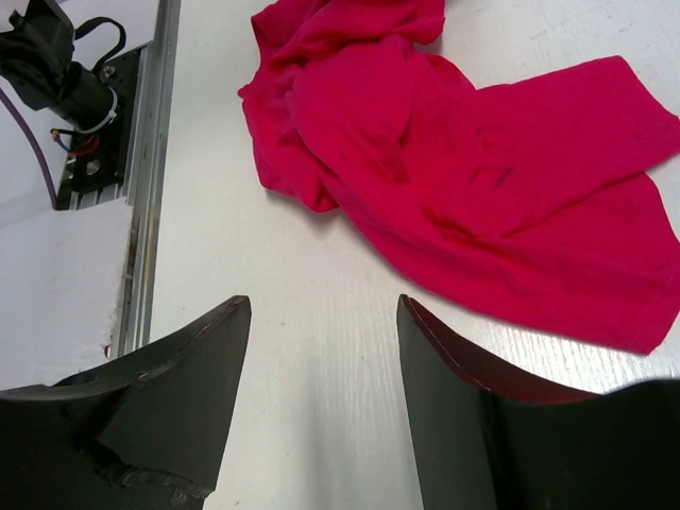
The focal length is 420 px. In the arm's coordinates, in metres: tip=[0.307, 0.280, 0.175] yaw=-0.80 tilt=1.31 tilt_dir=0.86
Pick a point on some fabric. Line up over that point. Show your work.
Fabric: at (508, 197)
Spot straight below the gripper: (403, 372)
Offset right in the picture ≈ 0.086 m
Offset up in the picture ≈ 0.120 m
Picture right, in the arm's axes = (cos(yaw), sin(yaw)) = (cos(-0.80), sin(-0.80)) = (0.697, -0.717)
Picture up, in the arm's axes = (-sin(yaw), cos(yaw)) = (0.717, 0.697)
Move = offset right × picture right + offset up × picture up = 0.086 × (0.697, -0.717) + 0.120 × (0.717, 0.697) = (0.146, 0.022) m
Target = tip + move = (0.307, 0.280) + (0.146, 0.022) = (0.453, 0.302) m
Length of the move = √(0.146² + 0.022²) = 0.148 m
Lined up to begin with (within 0.02 m)? 0.148 ≥ 0.02, so no
